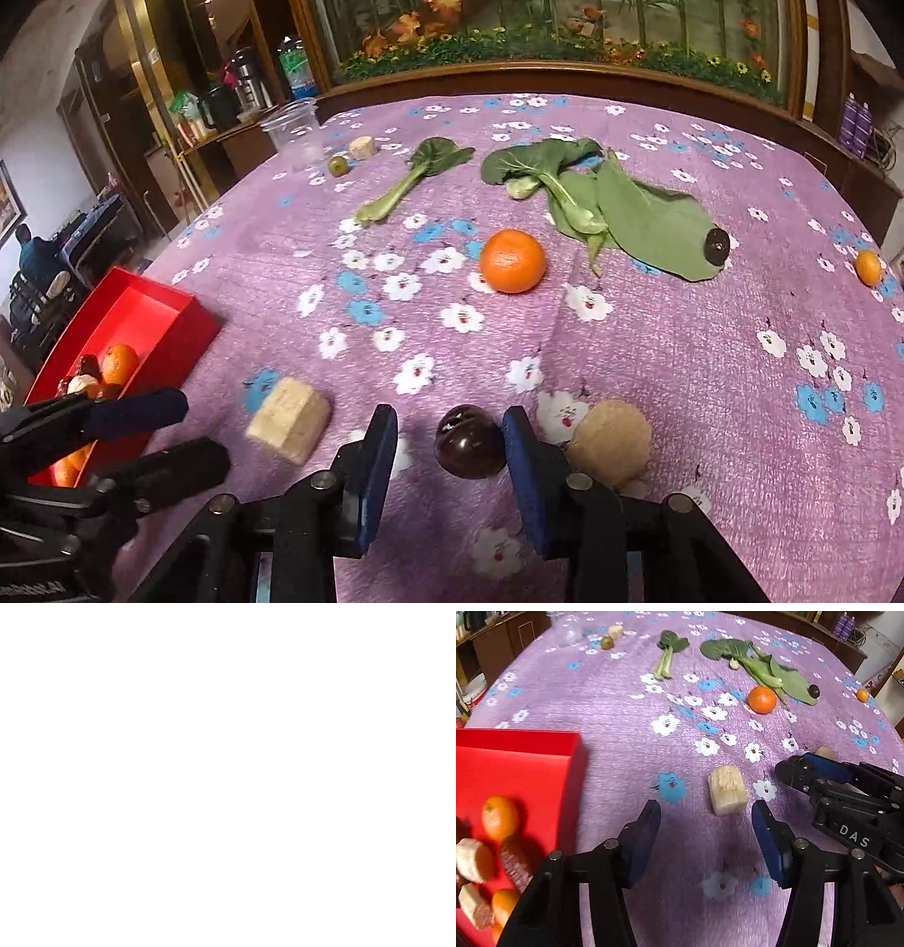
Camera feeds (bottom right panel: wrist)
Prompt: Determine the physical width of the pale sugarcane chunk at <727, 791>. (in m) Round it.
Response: roughly 0.03m

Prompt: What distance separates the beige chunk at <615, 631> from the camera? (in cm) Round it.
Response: Approximately 28cm.

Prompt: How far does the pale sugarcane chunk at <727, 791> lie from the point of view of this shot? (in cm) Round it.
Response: 14cm or so.

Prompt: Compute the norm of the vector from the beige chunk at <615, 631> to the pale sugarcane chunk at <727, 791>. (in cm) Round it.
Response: Just about 33cm.

